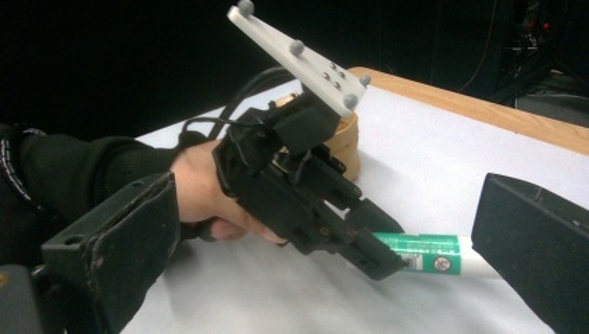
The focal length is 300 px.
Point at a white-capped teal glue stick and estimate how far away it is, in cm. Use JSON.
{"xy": [434, 253], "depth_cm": 18.7}
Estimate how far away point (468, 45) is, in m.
1.34
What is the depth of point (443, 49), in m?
1.41
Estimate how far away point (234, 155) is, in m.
0.17
